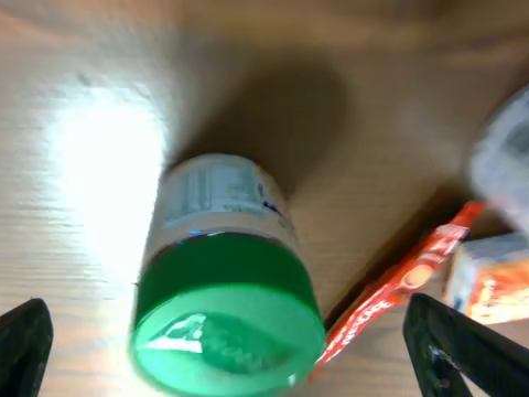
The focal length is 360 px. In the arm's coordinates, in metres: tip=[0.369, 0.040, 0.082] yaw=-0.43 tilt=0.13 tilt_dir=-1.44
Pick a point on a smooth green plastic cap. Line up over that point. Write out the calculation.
Smooth green plastic cap: at (225, 320)
Spot straight below the gripper: (219, 310)
Offset right in the image ≈ 0.002 m
Offset up in the image ≈ -0.004 m
Image right, in the arm's axes = (cos(yaw), sin(yaw)) = (cos(-0.43), sin(-0.43)) = (0.909, -0.417)
Image up, in the arm's axes = (-sin(yaw), cos(yaw)) = (0.417, 0.909)
Move = offset right × image right + offset up × image up = 0.002 × (0.909, -0.417) + (-0.004) × (0.417, 0.909) = (0.000, -0.004) m
Target = tip + move = (0.369, 0.040) + (0.000, -0.004) = (0.369, 0.036) m
Distance to move = √(0.000² + (-0.004)²) = 0.004 m
Lined up before the move (within 0.02 m)? 0.004 < 0.02, so yes
